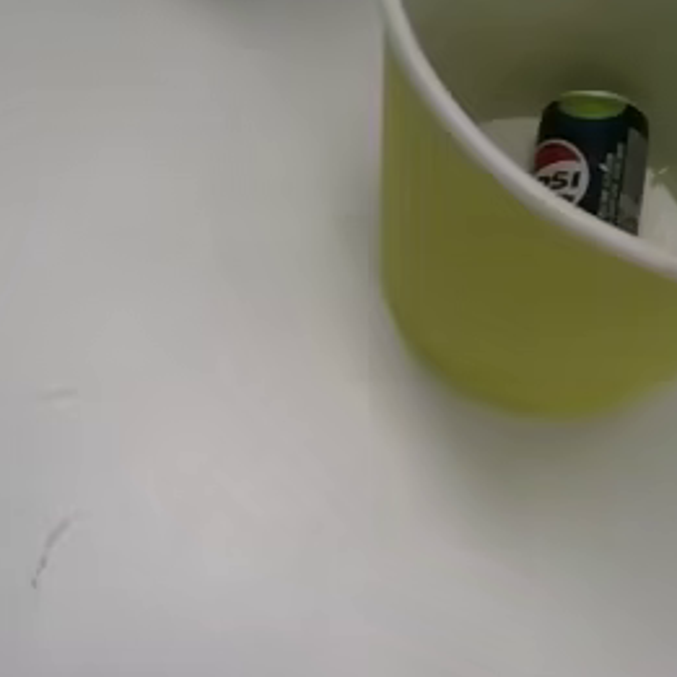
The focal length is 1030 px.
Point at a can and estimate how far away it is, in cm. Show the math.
Position in the image: (590, 154)
Endpoints: (532, 151), (648, 167)
Size in pixels = sqrt((648 - 532)^2 + (167 - 151)^2) = 117 px
Physical size ≈ 5.1 cm
Distance from the camera = focal length * physical size / size in pixels = 1030 * 5.1 / 117 = 44.9 cm
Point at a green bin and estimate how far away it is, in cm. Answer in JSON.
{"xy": [512, 322], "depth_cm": 34.6}
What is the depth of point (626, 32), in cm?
44.4
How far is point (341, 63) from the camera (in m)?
0.53
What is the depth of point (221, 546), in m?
0.43
